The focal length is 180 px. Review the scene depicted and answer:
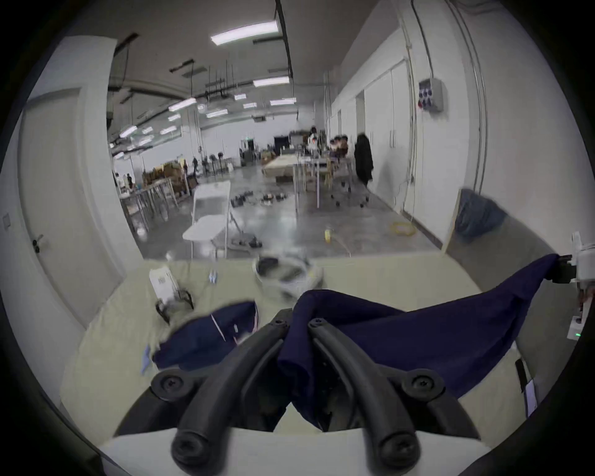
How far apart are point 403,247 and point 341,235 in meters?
0.690

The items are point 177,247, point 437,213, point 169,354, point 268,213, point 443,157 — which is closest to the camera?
point 169,354

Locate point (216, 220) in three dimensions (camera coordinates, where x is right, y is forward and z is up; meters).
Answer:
(-0.729, 1.471, 0.167)

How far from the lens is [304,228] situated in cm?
212.8

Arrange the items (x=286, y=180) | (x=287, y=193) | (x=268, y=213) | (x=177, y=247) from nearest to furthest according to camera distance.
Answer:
(x=177, y=247)
(x=268, y=213)
(x=287, y=193)
(x=286, y=180)

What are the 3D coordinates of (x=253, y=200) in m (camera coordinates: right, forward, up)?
(-0.839, 3.218, 0.722)

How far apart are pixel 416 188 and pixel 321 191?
1964 mm

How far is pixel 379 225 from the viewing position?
2087 millimetres

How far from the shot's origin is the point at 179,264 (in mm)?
830

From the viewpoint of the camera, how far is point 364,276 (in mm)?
688

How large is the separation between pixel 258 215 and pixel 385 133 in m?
2.447

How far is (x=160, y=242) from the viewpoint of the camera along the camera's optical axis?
7.320 feet

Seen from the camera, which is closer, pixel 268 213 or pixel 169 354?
pixel 169 354

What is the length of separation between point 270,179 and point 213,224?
366.2 centimetres

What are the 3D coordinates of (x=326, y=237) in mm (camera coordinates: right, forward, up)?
(309, 1901, 11)

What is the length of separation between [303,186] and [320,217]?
1739 millimetres

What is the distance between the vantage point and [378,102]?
2202mm

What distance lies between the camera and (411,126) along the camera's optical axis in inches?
62.97

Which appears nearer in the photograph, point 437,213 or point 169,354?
point 169,354

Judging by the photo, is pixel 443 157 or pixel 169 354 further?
pixel 443 157

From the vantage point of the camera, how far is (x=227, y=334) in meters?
0.442

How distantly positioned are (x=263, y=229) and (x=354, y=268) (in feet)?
5.353

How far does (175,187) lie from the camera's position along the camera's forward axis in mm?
4278
